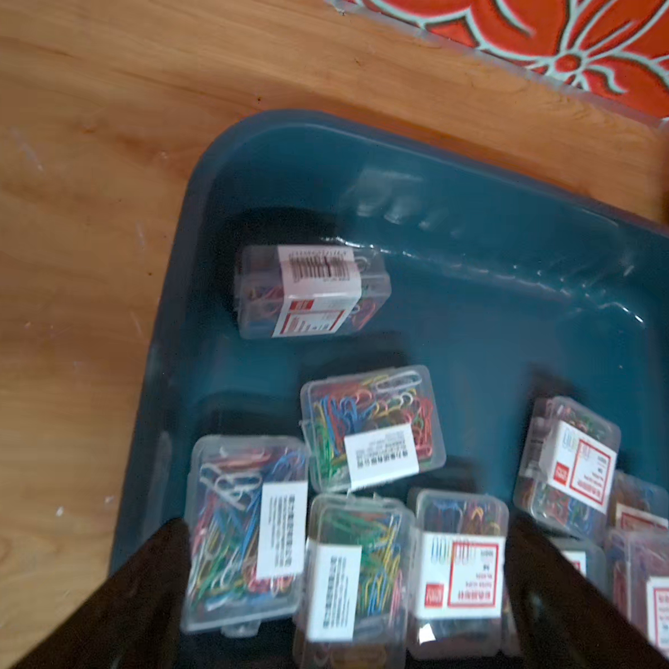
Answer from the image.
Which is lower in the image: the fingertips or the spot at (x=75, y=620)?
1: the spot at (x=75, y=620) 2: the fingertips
1: the spot at (x=75, y=620)

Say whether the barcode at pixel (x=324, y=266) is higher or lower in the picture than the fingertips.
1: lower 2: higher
2: higher

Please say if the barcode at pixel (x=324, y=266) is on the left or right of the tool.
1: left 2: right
1: left

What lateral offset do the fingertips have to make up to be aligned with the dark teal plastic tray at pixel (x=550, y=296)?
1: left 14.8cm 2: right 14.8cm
2: right 14.8cm

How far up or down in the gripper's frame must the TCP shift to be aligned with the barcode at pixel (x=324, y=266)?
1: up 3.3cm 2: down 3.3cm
1: up 3.3cm

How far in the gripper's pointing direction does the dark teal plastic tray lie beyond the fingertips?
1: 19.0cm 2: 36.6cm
1: 19.0cm

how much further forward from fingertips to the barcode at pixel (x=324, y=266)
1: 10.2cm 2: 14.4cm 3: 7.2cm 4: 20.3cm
1: 10.2cm

